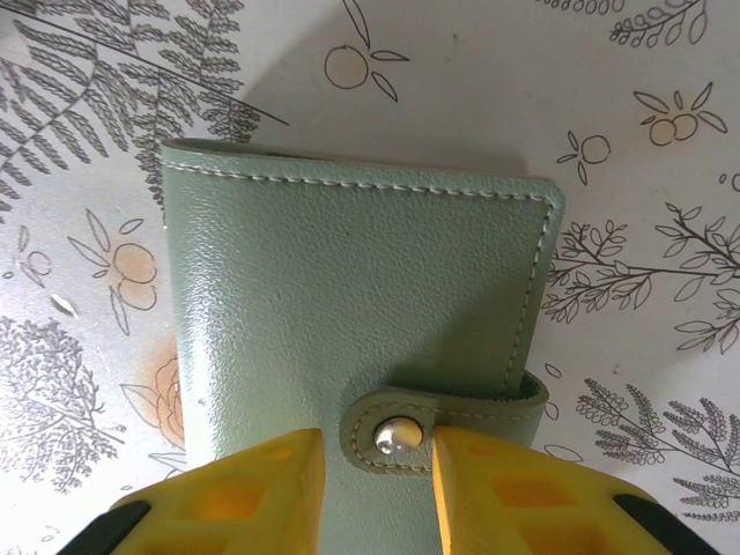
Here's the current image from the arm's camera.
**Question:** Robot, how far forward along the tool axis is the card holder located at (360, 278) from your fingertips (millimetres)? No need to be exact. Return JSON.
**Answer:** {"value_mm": 5}

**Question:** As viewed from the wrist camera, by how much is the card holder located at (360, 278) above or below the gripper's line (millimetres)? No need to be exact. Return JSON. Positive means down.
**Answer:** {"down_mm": -37}

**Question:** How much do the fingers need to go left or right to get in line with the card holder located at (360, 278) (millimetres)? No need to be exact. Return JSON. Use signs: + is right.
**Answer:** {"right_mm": -4}

